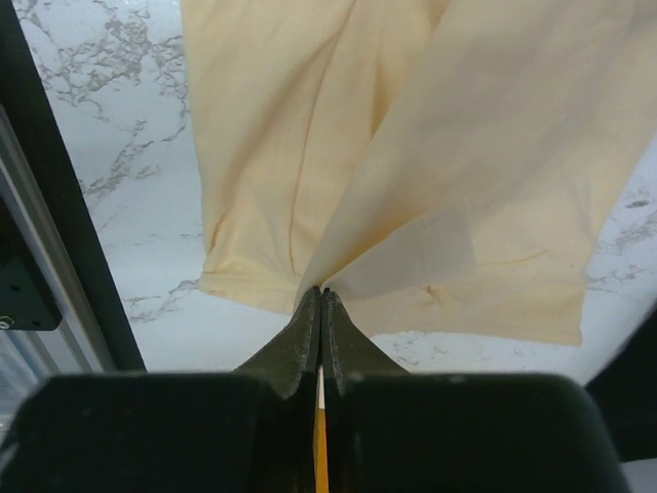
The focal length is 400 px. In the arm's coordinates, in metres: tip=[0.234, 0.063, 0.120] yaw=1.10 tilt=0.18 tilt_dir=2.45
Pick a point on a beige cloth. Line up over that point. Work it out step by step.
Beige cloth: pixel (427, 158)
Spot straight below the gripper: (314, 165)
Offset right in the image ≈ 0.059 m
Offset up in the image ≈ 0.014 m
Image right, in the arm's axes = (cos(yaw), sin(yaw)) = (cos(1.10), sin(1.10)) = (0.454, 0.891)
Image up, in the arm's axes = (-sin(yaw), cos(yaw)) = (-0.891, 0.454)
Move = offset right × image right + offset up × image up = 0.059 × (0.454, 0.891) + 0.014 × (-0.891, 0.454) = (0.014, 0.059) m
New position = tip + move = (0.234, 0.063) + (0.014, 0.059) = (0.248, 0.122) m
Distance to move = √(0.014² + 0.059²) = 0.061 m
Lined up already (within 0.02 m)? 0.061 ≥ 0.02, so no
